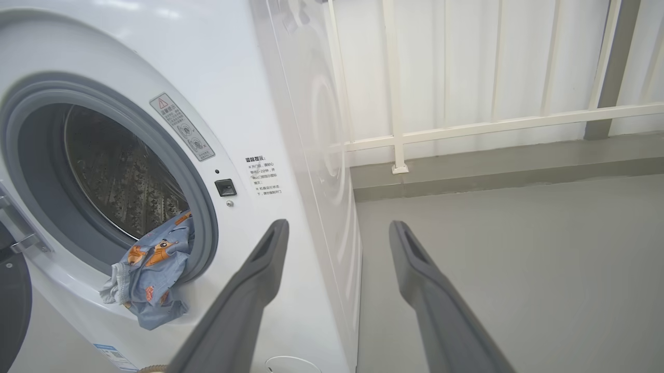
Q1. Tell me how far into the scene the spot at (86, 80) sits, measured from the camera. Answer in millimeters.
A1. I'd estimate 271 millimeters.

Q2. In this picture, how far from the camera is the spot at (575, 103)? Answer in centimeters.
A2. Maybe 95.7 centimeters.

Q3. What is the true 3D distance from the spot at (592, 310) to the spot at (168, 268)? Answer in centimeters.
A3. Estimated: 83.8 centimeters.

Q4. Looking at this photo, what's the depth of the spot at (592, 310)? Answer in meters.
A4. It's roughly 0.516 meters from the lens.

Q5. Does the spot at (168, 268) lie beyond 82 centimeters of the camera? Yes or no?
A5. no

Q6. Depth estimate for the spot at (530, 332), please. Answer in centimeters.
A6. Depth: 51.2 centimeters.

